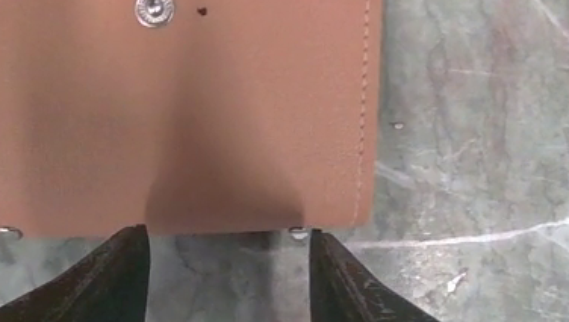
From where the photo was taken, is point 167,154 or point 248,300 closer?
point 167,154

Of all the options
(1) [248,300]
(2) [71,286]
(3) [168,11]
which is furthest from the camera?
(1) [248,300]

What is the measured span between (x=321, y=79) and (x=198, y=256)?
0.058m

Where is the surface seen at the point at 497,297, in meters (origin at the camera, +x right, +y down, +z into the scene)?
(0.059, 0.038, 0.184)

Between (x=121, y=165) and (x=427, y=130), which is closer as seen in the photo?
(x=121, y=165)

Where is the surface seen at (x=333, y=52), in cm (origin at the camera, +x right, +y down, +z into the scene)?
(1.1, -2.6, 15.5)

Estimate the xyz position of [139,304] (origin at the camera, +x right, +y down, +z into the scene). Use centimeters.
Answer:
(-3.0, 3.0, 13.4)

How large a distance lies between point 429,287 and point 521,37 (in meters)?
0.074

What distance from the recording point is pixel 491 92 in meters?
0.182

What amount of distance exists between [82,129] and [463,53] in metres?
0.103

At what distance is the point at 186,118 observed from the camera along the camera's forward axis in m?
0.152

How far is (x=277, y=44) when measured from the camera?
15.3 centimetres

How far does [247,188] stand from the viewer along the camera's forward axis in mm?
156

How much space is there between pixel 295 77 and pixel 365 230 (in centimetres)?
5.0

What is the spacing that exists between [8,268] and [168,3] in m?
0.081

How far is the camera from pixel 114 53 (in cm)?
14.8

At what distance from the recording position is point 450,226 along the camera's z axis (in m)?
0.182

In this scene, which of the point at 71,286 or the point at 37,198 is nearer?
the point at 71,286

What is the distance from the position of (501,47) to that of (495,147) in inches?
1.08

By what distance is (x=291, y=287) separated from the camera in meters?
0.177

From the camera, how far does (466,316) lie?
0.599 ft

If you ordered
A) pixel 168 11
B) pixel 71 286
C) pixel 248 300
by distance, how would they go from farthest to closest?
pixel 248 300, pixel 168 11, pixel 71 286

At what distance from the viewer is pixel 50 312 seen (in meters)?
0.092
